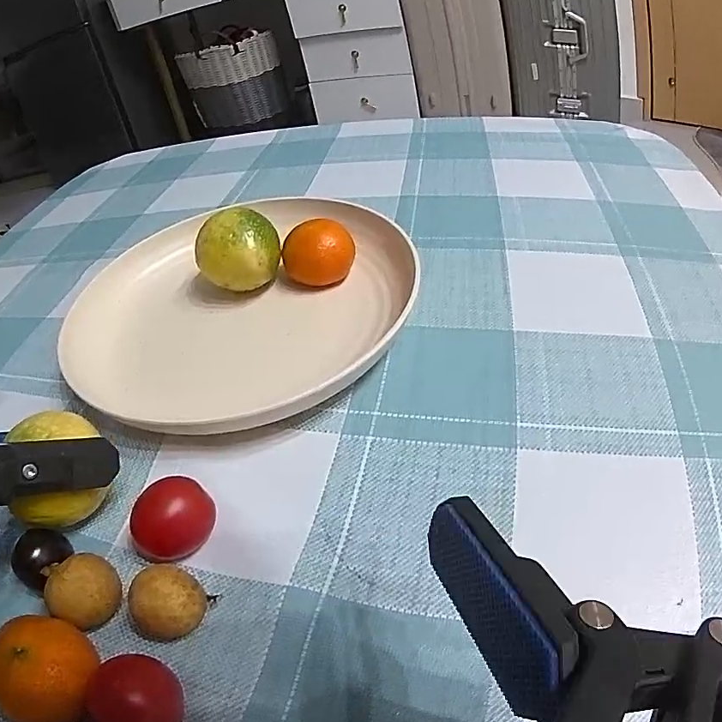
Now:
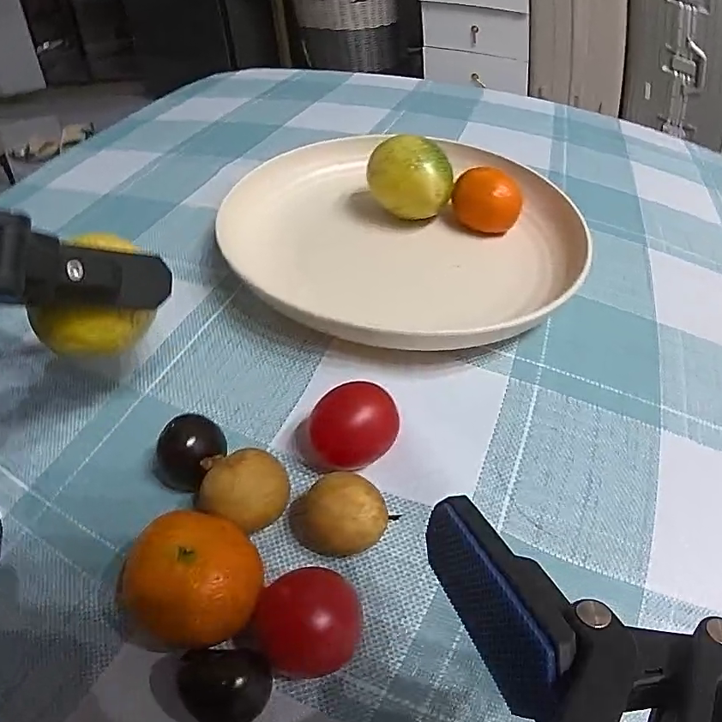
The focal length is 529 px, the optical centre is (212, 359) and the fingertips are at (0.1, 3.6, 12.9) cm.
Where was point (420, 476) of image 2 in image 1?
[247, 553]
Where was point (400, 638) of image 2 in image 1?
[235, 706]
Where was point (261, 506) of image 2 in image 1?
[88, 605]
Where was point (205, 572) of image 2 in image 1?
[36, 666]
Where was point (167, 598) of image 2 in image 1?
[13, 690]
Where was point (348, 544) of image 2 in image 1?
[167, 630]
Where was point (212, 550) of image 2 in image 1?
[40, 647]
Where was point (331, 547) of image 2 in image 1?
[156, 634]
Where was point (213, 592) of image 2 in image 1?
[44, 683]
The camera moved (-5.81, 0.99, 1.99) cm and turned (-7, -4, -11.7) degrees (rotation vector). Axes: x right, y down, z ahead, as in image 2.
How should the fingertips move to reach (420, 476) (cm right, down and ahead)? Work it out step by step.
Same point in image 1: (247, 553)
Lens distortion: too large to triangulate
Depth by eye ≈ 16.8 cm
Right of the camera ≈ 7.1 cm
Down from the camera ≈ 4.0 cm
Offset = (right, down, depth) - fingertips = (7.1, 4.0, 16.8) - (0.1, 3.6, 12.9) = (7.0, 0.4, 3.9) cm
Is that point where the fingertips would close? no
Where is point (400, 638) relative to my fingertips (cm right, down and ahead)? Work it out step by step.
Same point in image 1: (235, 706)
Lens distortion: too large to triangulate
Depth by eye ≈ 13.1 cm
Right of the camera ≈ 5.5 cm
Down from the camera ≈ 8.1 cm
Offset = (right, down, depth) - fingertips = (5.5, 8.1, 13.1) - (0.1, 3.6, 12.9) = (5.4, 4.5, 0.2) cm
Is that point where the fingertips would close? no
